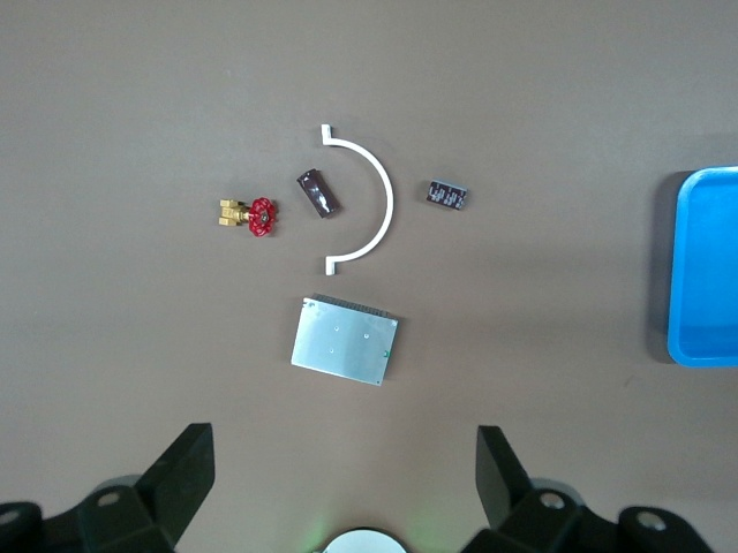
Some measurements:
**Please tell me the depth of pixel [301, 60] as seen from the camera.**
Roughly 58.2 cm.

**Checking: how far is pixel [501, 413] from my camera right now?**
65.8 cm.

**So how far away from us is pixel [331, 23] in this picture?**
Close to 57.1 cm.

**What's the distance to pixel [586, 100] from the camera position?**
Maybe 57.1 cm.

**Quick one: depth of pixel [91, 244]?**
Approximately 64.7 cm.

